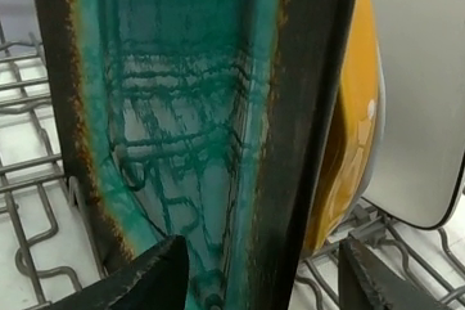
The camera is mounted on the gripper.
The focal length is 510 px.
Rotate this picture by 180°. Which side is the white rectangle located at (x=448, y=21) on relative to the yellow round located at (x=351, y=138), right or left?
left
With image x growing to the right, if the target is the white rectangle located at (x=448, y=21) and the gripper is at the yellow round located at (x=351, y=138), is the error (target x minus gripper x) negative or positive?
positive
